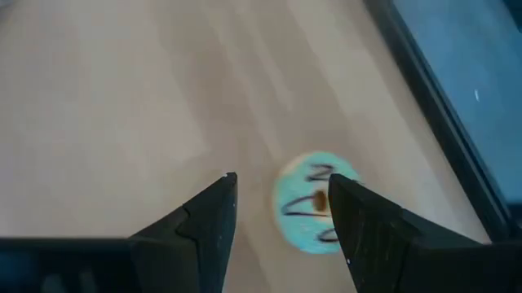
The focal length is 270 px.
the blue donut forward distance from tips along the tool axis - 7.9 centimeters.
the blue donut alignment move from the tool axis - Right by 2.3 centimeters and down by 6.9 centimeters.
